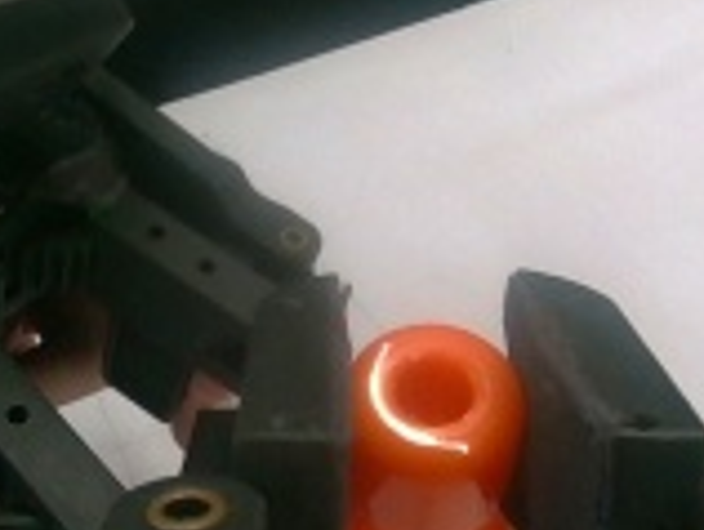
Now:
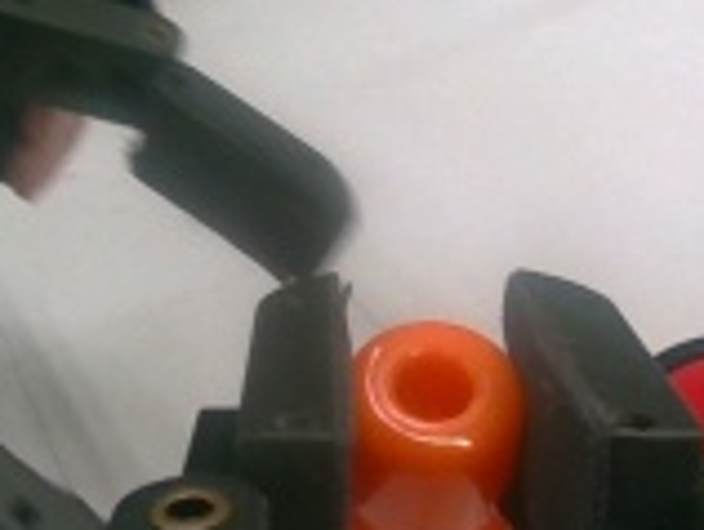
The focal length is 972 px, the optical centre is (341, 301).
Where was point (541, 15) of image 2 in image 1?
[614, 102]
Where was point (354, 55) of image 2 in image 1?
[433, 142]
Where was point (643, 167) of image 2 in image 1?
out of view
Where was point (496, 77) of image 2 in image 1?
[571, 166]
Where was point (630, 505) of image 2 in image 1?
on the gripper
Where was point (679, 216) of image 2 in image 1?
out of view
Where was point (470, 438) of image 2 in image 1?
moved
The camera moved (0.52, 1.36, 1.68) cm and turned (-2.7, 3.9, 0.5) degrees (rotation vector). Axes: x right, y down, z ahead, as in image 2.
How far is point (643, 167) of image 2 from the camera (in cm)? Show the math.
Same point in image 1: out of view, so can't triangulate
Depth by eye ≈ 31.4 cm
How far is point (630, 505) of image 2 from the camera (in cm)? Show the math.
Same point in image 1: it moves with the camera, so can't triangulate
Depth by eye ≈ 7.0 cm
